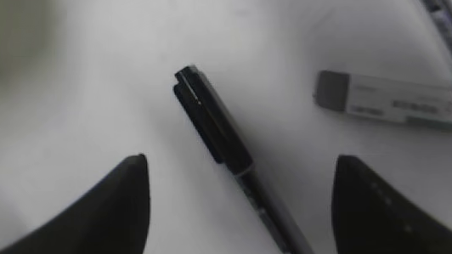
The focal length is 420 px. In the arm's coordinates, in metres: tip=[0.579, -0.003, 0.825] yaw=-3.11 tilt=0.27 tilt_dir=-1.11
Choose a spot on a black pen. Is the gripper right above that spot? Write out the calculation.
Black pen: at (202, 105)
Spot straight below the gripper: (252, 140)
Error right in the picture ≈ -0.021 m
Error up in the picture ≈ 0.016 m
Picture right, in the arm's axes = (cos(yaw), sin(yaw)) = (cos(-3.11), sin(-3.11)) = (-1.000, -0.032)
Picture up, in the arm's axes = (-sin(yaw), cos(yaw)) = (0.032, -1.000)
Move = error right × picture right + error up × picture up = -0.021 × (-1.000, -0.032) + 0.016 × (0.032, -1.000) = (0.022, -0.015) m
Goal = tip + move = (0.579, -0.003) + (0.022, -0.015) = (0.601, -0.018) m
Distance to move = √(0.022² + (-0.015)²) = 0.027 m
Lined up (within 0.02 m)? 0.027 ≥ 0.02, so no
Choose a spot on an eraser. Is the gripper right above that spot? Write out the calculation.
Eraser: at (355, 95)
Spot straight below the gripper: (252, 140)
Error right in the picture ≈ 0.040 m
Error up in the picture ≈ 0.022 m
Picture right, in the arm's axes = (cos(yaw), sin(yaw)) = (cos(-3.11), sin(-3.11)) = (-1.000, -0.032)
Picture up, in the arm's axes = (-sin(yaw), cos(yaw)) = (0.032, -1.000)
Move = error right × picture right + error up × picture up = 0.040 × (-1.000, -0.032) + 0.022 × (0.032, -1.000) = (-0.039, -0.023) m
Goal = tip + move = (0.579, -0.003) + (-0.039, -0.023) = (0.540, -0.026) m
Distance to move = √((-0.039)² + (-0.023)²) = 0.045 m
Lined up (within 0.02 m)? 0.045 ≥ 0.02, so no
